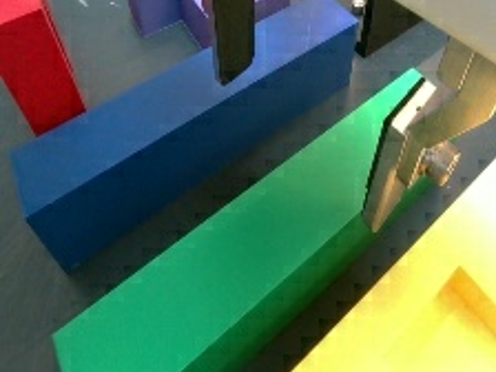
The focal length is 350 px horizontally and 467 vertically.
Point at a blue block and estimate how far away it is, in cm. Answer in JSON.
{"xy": [87, 182], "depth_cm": 15.9}
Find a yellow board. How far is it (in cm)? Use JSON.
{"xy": [452, 364], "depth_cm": 11.2}
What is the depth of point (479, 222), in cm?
12.8
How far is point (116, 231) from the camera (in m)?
0.185
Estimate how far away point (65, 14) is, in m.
0.293
